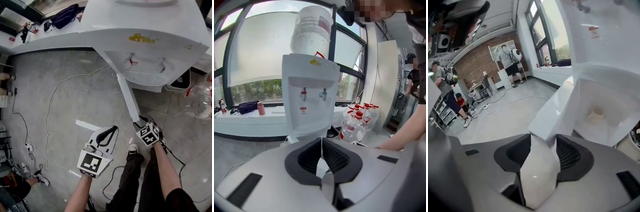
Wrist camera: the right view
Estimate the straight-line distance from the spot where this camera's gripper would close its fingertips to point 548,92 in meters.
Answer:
1.029

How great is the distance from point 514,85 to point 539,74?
1.182 m

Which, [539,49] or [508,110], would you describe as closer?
[508,110]

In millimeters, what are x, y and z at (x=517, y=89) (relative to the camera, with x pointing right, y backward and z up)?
(-520, -1885, 509)

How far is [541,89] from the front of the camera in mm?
1268

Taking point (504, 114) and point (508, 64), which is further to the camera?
point (508, 64)

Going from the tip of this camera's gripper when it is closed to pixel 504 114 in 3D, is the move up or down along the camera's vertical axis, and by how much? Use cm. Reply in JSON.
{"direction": "down", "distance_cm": 8.0}

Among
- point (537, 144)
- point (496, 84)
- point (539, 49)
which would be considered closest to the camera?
point (537, 144)

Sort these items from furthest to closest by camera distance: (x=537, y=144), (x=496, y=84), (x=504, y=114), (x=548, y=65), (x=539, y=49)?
(x=496, y=84), (x=539, y=49), (x=548, y=65), (x=504, y=114), (x=537, y=144)

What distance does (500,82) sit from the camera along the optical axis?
2811 mm

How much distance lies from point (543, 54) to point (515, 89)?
143.3 centimetres

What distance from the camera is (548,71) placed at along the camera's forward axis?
1042 mm

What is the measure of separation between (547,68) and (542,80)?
544mm

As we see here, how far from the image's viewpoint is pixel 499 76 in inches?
90.91

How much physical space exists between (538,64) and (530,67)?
460 millimetres

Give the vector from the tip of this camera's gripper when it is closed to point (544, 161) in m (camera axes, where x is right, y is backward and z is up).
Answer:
(0.045, -0.228, -0.326)

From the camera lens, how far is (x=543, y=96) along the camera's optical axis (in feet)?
3.344

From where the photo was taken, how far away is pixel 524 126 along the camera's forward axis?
0.656 meters

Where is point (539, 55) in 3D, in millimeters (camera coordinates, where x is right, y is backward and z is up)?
(125, -1814, 1759)

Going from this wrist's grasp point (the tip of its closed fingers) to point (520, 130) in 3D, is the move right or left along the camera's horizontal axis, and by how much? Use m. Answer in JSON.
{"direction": "left", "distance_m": 0.158}

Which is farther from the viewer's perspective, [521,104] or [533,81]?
[533,81]

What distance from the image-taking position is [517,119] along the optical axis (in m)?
0.784

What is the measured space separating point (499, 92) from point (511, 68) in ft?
3.580

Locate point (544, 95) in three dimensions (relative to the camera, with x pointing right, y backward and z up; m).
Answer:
(0.175, -1.030, 0.178)

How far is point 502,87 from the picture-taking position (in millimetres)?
2966

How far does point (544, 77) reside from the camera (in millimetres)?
1365

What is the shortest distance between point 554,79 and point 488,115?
143.6 cm
